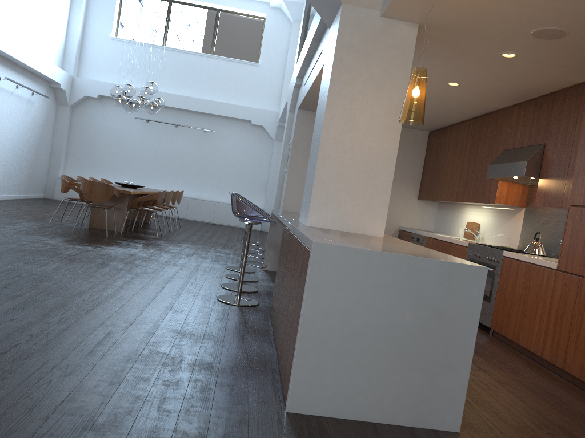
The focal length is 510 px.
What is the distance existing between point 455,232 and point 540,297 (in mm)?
3454

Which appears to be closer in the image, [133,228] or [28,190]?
[133,228]

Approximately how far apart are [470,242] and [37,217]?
290 inches

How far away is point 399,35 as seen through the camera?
382cm

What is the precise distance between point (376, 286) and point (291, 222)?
5.03 ft

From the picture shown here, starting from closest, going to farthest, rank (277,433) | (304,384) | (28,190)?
1. (277,433)
2. (304,384)
3. (28,190)

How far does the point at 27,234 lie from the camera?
6.85 m

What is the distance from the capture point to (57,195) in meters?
13.6

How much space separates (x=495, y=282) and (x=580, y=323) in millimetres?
1335

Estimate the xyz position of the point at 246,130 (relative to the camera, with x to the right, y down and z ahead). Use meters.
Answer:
(-1.30, -2.51, 14.33)

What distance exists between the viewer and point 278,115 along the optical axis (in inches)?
554

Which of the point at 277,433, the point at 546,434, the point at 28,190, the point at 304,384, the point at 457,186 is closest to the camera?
the point at 277,433

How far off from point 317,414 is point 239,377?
1.81ft

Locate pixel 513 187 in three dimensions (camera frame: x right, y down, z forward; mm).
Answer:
(2553, -359, 5843)

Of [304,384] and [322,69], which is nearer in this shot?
[304,384]

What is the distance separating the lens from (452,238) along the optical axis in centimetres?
652

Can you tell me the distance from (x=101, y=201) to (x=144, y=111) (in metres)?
6.89

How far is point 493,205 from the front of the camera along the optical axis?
651 cm

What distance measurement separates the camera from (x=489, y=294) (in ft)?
17.0

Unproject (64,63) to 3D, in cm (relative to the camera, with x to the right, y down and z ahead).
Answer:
(-609, -418, 1354)

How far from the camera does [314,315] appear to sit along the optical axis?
2.49m

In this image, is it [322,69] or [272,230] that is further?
[272,230]

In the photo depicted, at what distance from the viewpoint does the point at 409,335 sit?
2.53 m
